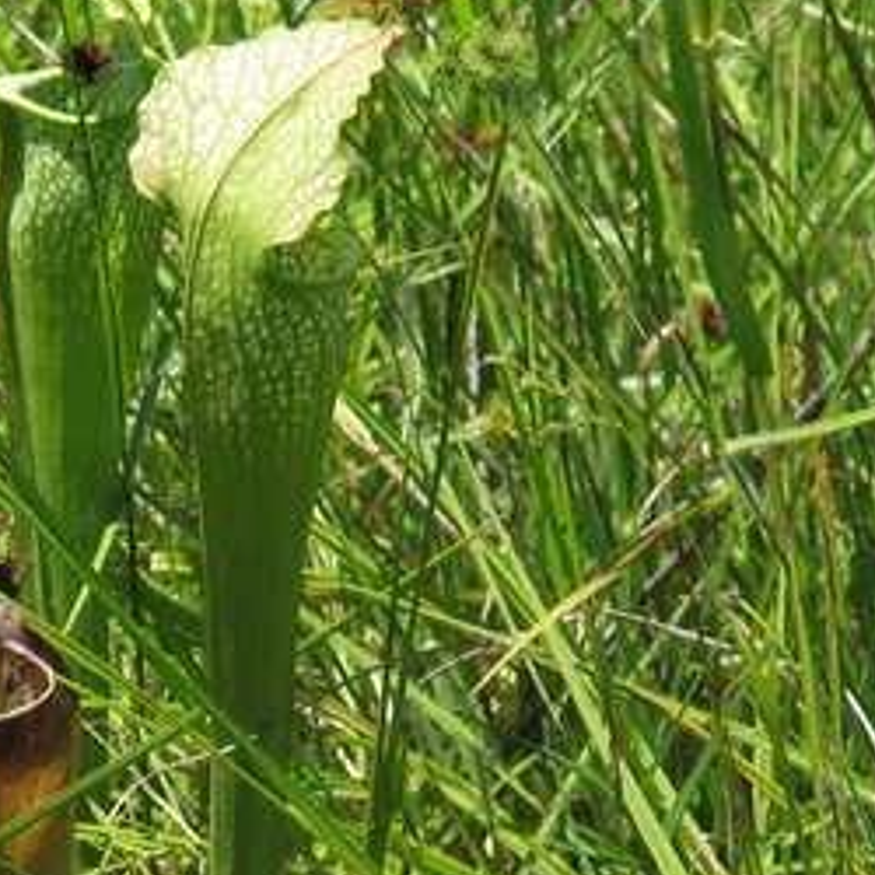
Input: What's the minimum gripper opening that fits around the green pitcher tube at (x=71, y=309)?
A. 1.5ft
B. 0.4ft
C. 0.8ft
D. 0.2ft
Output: D
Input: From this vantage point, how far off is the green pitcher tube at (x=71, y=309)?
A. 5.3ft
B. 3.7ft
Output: A
